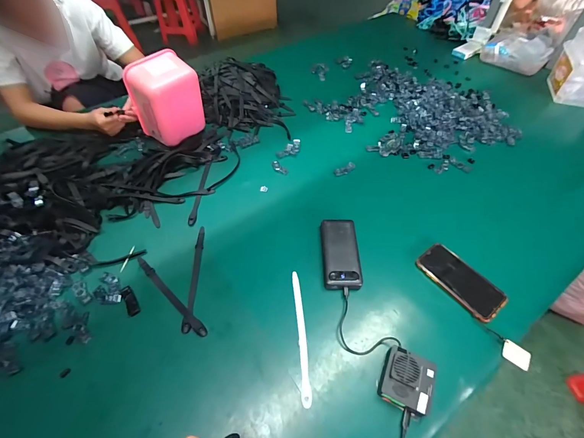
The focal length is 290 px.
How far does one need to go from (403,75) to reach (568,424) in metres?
1.39

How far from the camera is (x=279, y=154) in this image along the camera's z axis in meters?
0.80

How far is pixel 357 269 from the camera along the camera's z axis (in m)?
0.57

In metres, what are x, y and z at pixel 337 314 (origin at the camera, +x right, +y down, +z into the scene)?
(0.084, 0.176, 0.536)

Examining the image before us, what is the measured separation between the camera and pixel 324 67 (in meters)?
1.10

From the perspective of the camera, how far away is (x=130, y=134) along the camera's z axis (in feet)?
2.87

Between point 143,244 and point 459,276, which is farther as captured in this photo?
point 143,244

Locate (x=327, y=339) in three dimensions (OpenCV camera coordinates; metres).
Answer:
(0.063, 0.212, 0.508)

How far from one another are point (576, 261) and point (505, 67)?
88.5 cm

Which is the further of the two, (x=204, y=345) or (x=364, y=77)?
(x=364, y=77)

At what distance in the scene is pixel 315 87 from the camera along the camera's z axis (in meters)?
1.01

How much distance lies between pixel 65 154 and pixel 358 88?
35.33 inches

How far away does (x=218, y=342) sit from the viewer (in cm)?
50.7

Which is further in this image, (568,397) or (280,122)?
(568,397)

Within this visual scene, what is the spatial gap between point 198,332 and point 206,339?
0.064 feet

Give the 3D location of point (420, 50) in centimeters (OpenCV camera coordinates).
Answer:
(53.6, -70.6, 121.2)

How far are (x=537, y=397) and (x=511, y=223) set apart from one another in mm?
904

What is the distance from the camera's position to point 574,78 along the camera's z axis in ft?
3.14

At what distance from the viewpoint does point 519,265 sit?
1.943ft

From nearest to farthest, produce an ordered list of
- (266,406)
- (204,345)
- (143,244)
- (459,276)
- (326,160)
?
(266,406), (204,345), (459,276), (143,244), (326,160)

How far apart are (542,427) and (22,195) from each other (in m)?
1.73

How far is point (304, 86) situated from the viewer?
1.02 m

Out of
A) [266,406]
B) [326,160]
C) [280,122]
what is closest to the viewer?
[266,406]
